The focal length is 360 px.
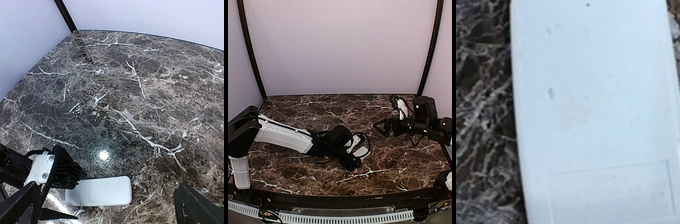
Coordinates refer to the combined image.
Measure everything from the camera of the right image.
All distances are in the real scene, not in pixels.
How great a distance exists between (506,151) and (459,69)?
3.5 cm

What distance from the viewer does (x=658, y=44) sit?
0.11 meters

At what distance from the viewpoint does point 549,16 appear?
0.380 feet

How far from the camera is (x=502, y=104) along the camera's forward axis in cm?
13.2

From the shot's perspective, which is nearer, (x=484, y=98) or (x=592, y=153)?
(x=592, y=153)

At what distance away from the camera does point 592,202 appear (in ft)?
0.36

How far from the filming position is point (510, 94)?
0.13 meters

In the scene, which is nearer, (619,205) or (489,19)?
(619,205)

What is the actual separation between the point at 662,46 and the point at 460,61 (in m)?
0.07

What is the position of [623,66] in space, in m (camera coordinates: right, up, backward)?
(0.017, 0.014, -0.113)

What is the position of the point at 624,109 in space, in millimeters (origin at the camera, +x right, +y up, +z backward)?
(17, 1, -111)

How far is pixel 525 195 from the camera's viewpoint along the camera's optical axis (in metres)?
0.11

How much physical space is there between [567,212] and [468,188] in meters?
0.04

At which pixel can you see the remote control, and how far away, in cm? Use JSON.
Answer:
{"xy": [600, 142], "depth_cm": 11.1}

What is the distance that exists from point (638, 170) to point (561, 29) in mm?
50

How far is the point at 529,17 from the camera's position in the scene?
11.6cm

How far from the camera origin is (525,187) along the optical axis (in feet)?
0.37
